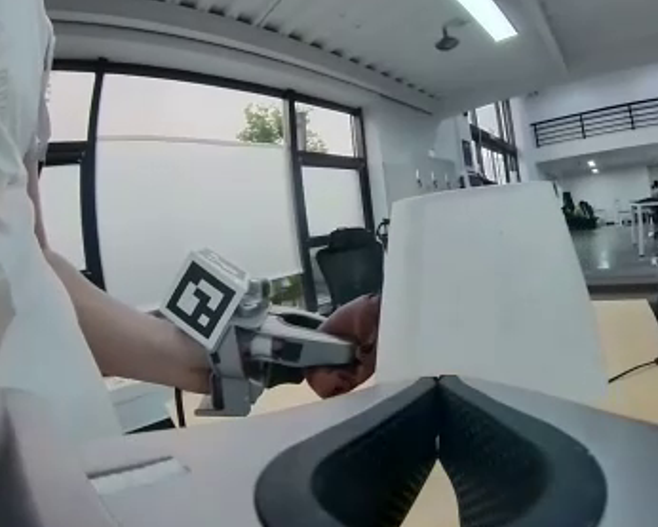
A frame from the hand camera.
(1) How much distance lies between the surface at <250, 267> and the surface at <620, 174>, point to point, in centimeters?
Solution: Estimated: 551.9 centimeters.
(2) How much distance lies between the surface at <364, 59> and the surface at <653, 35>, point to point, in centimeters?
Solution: Estimated: 320.0 centimeters.
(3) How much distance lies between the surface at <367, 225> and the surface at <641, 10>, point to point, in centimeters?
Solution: Estimated: 364.1 centimeters.
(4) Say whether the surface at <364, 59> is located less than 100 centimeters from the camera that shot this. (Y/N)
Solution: N.
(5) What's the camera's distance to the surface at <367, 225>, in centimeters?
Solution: Estimated at 325.7 centimeters.
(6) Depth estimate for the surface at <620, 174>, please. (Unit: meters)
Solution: The surface at <620, 174> sits about 2.875 meters away.
